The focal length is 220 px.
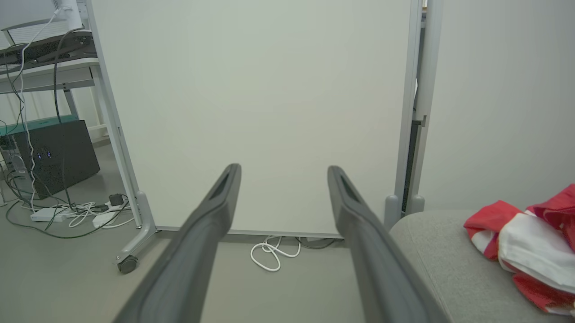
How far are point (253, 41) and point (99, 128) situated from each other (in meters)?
2.986

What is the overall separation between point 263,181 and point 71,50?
955 mm

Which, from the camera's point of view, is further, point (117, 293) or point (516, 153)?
point (117, 293)

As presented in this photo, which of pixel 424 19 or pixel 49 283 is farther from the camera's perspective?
pixel 49 283

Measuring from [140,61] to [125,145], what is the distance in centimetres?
32.3

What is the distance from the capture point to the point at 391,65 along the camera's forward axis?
600 millimetres

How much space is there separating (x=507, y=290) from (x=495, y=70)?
580mm

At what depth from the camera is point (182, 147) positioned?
2.589 ft

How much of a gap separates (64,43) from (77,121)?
1180 mm

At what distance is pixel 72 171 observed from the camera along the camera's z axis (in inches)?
66.24

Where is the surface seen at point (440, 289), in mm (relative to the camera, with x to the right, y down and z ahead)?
(212, 175, 290)

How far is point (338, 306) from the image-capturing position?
63.2 cm

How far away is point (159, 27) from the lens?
2.162 ft

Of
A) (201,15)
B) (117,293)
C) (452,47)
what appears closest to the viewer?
(452,47)

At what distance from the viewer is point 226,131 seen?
74.3 centimetres

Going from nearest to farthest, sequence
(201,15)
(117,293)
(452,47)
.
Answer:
(452,47) → (201,15) → (117,293)

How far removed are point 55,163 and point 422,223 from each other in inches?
87.93

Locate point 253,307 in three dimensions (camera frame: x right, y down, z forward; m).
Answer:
(-0.094, 0.435, 0.649)

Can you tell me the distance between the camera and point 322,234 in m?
0.826

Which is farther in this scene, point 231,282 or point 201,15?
point 231,282

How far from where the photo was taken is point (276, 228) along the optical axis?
84.8 cm

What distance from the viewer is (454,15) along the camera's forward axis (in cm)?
53.1

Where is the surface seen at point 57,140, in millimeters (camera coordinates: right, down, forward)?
(-1672, -154, 1543)
